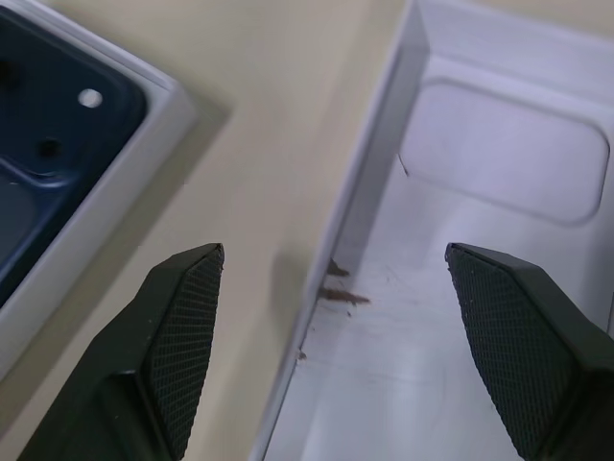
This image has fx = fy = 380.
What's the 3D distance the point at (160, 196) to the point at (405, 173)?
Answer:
8.6 centimetres
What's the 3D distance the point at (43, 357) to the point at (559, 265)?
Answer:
17.0 centimetres
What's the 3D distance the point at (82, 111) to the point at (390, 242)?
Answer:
11.1 centimetres
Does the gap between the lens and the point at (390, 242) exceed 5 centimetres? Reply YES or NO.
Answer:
YES
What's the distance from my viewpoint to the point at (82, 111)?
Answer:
12.3 centimetres
